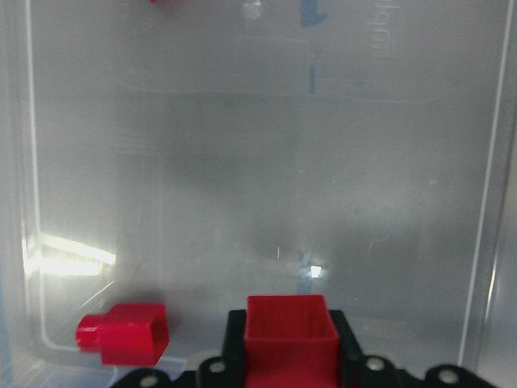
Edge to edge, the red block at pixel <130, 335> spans 3.9 centimetres.
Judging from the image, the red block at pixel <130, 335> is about 6.0 centimetres long.
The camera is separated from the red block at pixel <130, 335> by 23.9 centimetres.
